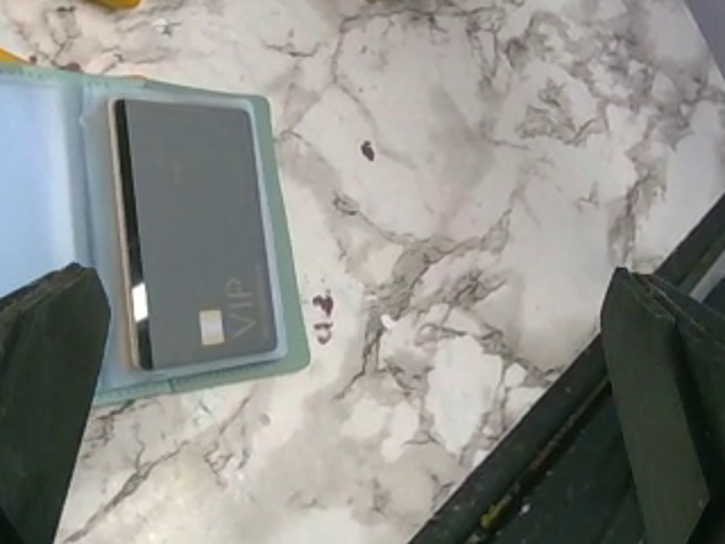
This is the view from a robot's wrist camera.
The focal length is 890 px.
How long do you think the grey credit card at pixel (195,243) is (cm)? Leave out the unit. Answer: 8.6
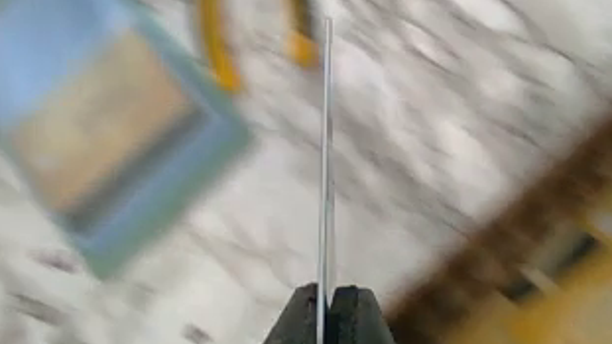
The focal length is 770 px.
How long do you think the tan card at pixel (122,103) is (cm)? Leave out the unit. Answer: 8.8
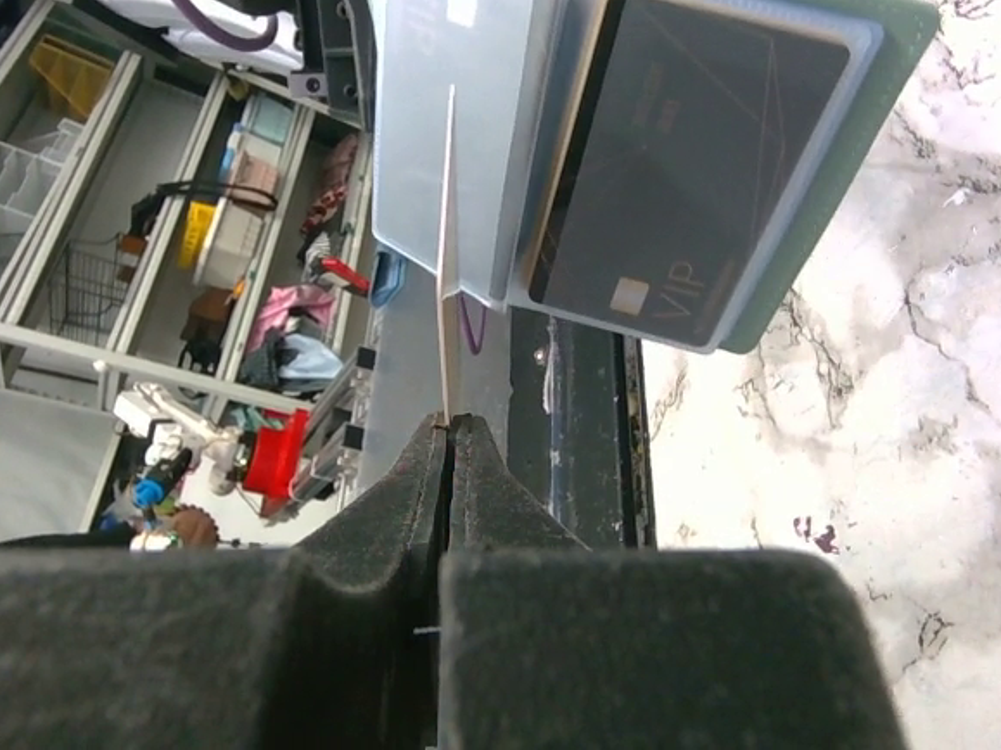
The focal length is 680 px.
How long do you think the thin credit card at pixel (702,101) is (cm)? Leave out the unit. Answer: 8.1
